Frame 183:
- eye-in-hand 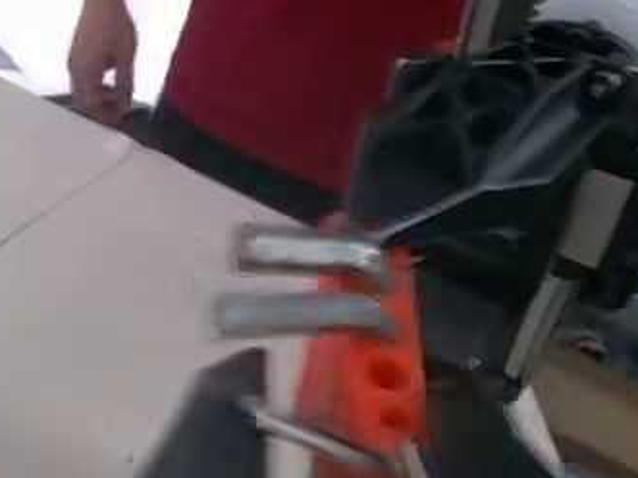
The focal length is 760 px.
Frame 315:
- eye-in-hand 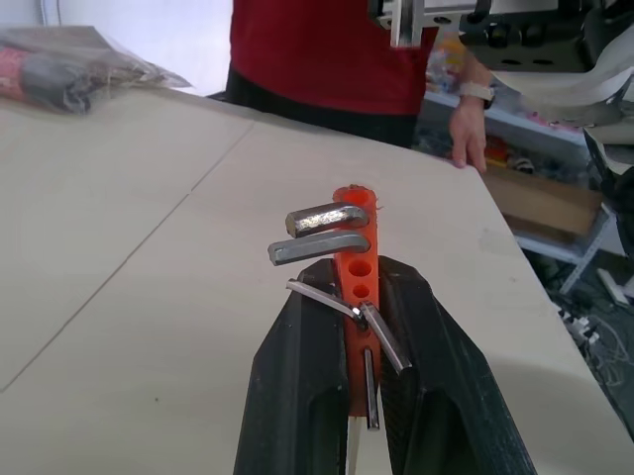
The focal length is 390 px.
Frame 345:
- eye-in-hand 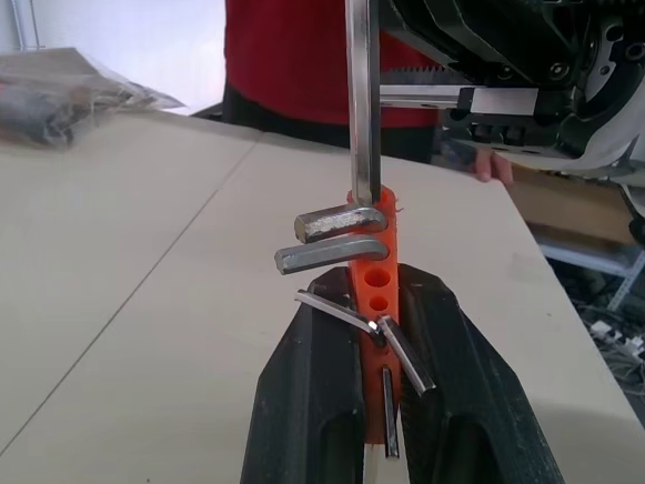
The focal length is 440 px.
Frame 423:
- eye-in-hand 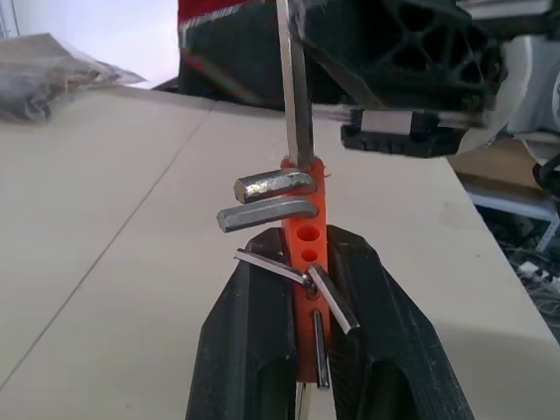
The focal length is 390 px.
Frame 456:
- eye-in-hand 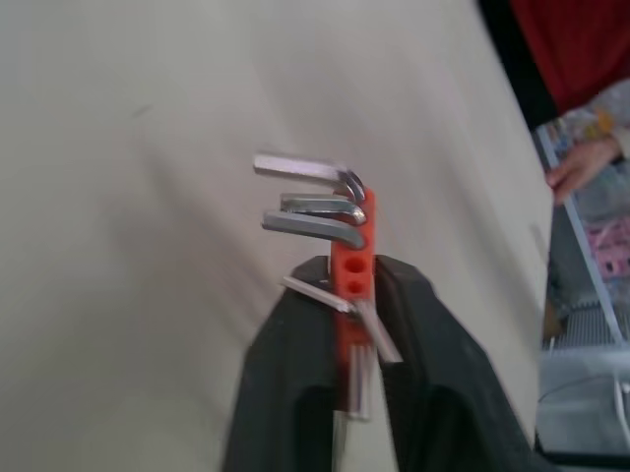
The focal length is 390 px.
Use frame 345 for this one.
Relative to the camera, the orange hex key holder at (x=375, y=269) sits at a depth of 7.8 centimetres.
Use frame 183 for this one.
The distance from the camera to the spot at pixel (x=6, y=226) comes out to 44.8 centimetres.
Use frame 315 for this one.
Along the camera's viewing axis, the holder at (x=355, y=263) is 7.8 centimetres out.
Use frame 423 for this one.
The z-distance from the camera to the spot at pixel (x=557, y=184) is 21.7 centimetres.
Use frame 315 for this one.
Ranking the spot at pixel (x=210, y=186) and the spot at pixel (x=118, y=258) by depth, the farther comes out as the spot at pixel (x=210, y=186).
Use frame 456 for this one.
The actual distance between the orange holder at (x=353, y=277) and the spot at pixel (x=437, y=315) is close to 1.7 centimetres.
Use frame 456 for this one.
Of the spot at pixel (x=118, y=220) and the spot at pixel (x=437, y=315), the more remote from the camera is the spot at pixel (x=118, y=220).
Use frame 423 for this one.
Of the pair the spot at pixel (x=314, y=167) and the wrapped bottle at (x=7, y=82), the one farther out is the wrapped bottle at (x=7, y=82).
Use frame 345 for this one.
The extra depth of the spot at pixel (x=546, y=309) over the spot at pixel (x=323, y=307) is 32.6 centimetres.
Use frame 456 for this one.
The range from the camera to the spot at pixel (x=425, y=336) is 6.7 centimetres.
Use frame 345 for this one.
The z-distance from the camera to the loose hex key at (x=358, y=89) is 7.5 centimetres.
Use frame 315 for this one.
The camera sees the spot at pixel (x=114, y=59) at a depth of 59.4 centimetres.
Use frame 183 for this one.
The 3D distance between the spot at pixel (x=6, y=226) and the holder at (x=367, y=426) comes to 42.1 centimetres.
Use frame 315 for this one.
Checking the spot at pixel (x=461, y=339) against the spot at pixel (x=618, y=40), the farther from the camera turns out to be the spot at pixel (x=618, y=40).
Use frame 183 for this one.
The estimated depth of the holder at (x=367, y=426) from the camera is 7.4 centimetres.
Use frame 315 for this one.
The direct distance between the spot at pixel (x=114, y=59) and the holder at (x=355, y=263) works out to 66.8 centimetres.
